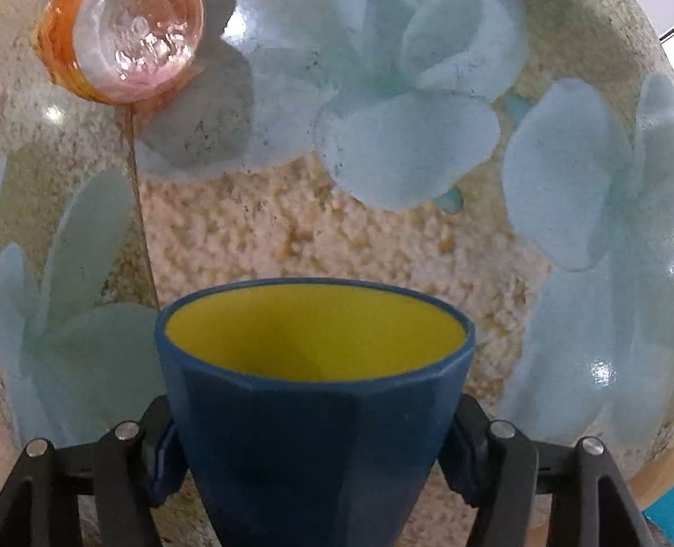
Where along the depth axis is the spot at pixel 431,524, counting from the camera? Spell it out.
Thirteen centimetres
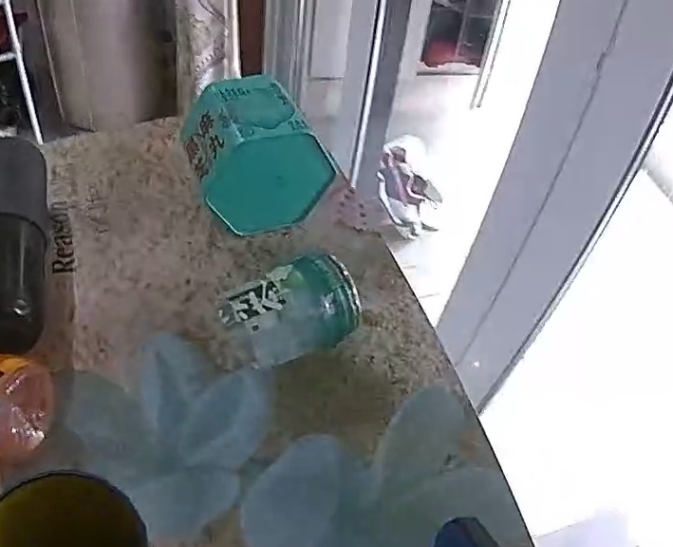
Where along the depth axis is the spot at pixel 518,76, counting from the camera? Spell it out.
One hundred ninety-eight centimetres
